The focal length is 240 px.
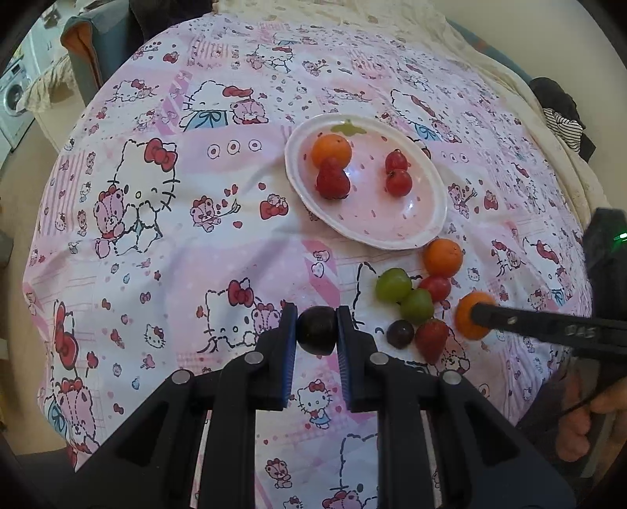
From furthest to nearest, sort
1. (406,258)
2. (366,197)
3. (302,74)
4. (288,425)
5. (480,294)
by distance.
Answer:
(302,74), (366,197), (406,258), (480,294), (288,425)

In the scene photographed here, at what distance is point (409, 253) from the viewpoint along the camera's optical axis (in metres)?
0.239

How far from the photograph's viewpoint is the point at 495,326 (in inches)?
5.47

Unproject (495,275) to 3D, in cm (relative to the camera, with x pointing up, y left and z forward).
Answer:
(-3.0, -22.5, 23.9)

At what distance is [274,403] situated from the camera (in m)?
0.064

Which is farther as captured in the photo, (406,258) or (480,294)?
(406,258)

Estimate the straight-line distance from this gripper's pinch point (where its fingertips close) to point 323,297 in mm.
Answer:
71

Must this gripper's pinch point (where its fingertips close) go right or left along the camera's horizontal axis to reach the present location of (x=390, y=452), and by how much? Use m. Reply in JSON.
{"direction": "right", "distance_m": 0.018}

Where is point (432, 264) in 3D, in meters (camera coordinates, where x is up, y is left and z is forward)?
(-0.013, -0.118, 0.224)

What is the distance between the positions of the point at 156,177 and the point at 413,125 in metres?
0.367

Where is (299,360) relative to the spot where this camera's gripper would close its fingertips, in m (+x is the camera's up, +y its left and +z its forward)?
(-0.050, 0.012, 0.044)

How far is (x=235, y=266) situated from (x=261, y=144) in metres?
0.140

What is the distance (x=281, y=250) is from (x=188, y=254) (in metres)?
0.079

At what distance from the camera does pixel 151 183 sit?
19.3 centimetres

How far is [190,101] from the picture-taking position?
24.4cm

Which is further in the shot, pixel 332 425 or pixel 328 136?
pixel 328 136

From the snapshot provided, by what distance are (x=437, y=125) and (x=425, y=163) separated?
0.131 m

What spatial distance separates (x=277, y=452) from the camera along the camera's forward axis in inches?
4.65

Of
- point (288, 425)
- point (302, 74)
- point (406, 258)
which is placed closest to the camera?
point (288, 425)

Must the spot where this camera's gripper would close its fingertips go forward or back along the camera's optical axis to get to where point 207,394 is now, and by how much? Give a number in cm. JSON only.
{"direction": "back", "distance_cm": 6.8}

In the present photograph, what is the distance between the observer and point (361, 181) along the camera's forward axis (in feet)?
0.898

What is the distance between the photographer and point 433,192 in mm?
273

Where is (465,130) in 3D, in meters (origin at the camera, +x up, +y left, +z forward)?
(0.238, -0.295, 0.363)

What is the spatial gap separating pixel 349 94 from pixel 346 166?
17.9 centimetres

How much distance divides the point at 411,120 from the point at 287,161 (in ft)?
0.819

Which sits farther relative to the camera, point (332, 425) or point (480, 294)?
point (480, 294)

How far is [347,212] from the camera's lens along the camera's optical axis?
0.250 metres
